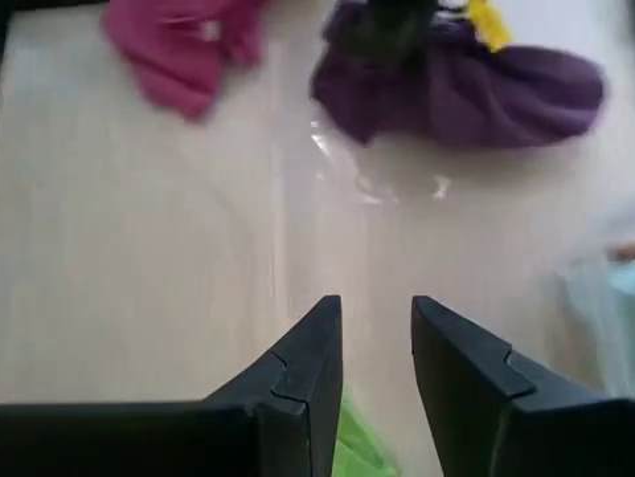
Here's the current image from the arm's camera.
<question>Tell me whether point [69, 261] is closer to the camera than point [592, 123].</question>
<answer>No</answer>
<question>is point [524, 227] closer than 600 mm to the camera</question>
<answer>Yes</answer>
<question>How far do you reckon point [524, 227] is from point [592, 123]?</question>
<answer>~108 mm</answer>
<question>Checking: how far is point [307, 355] from my camera right now?</question>
<answer>~72 mm</answer>
